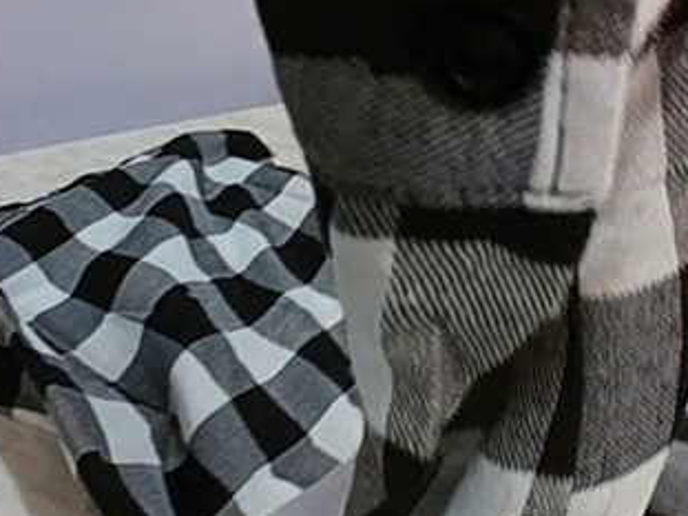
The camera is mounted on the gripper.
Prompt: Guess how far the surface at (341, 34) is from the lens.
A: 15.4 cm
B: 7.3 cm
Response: B

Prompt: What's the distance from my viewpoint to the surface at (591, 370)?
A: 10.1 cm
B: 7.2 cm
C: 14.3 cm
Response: A

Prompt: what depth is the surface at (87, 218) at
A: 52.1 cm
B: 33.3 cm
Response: A

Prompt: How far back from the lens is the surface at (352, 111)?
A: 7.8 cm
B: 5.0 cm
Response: A

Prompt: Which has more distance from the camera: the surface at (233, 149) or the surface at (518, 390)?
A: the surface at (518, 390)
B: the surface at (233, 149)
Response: B

